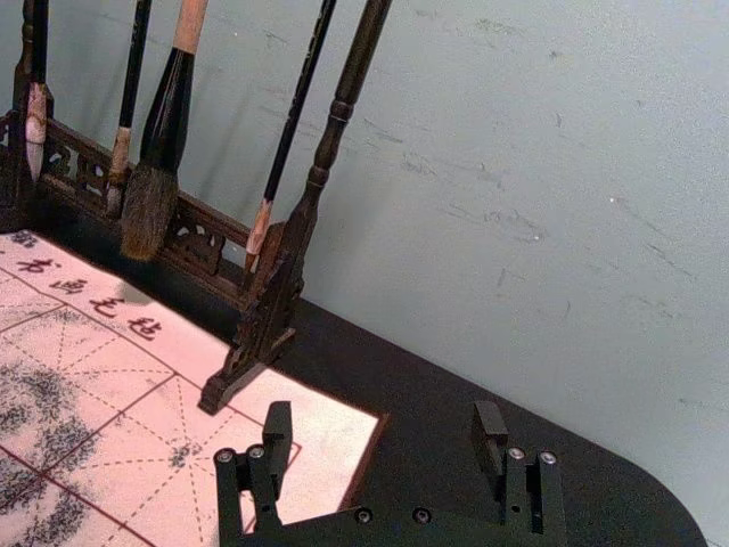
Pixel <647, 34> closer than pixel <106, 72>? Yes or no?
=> yes
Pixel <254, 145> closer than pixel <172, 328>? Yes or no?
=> no
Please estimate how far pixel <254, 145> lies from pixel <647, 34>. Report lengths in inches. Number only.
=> 13.0
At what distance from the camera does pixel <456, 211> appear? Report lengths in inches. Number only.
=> 15.5
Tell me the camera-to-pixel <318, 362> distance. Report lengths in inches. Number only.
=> 15.0
